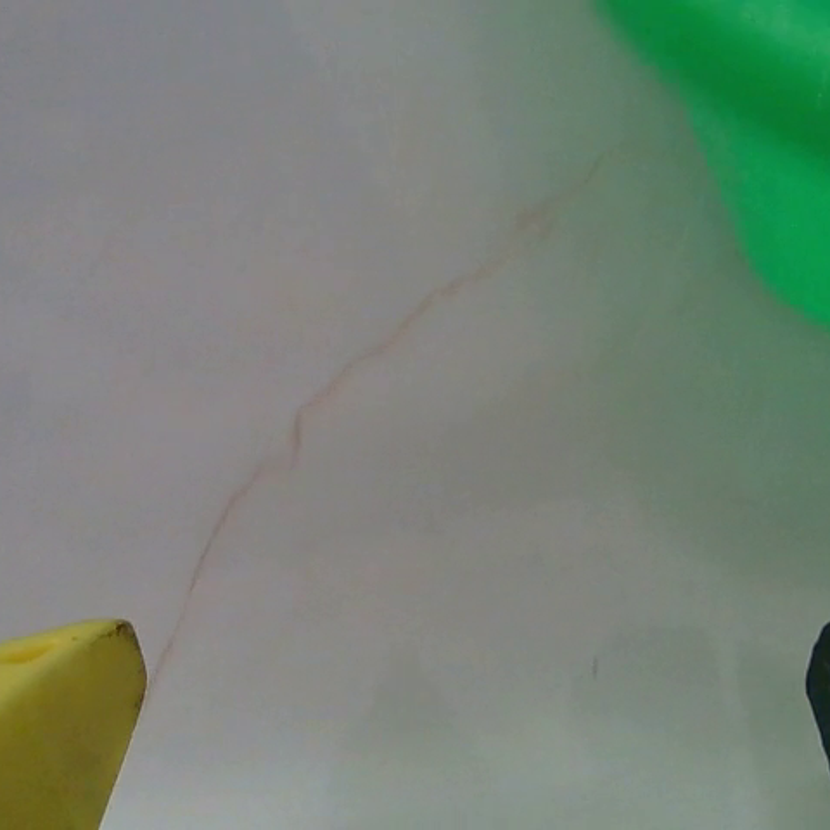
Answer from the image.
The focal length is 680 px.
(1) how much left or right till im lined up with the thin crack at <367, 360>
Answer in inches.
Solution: 1.1 in left, approximately.
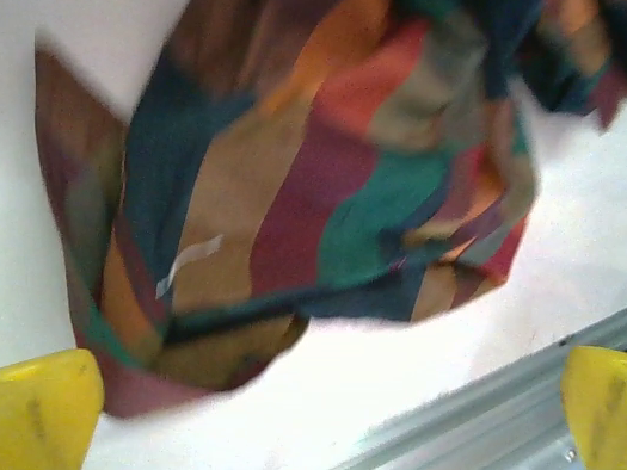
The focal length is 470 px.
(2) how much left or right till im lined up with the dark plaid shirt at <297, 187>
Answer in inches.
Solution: 0.5 in left, approximately.
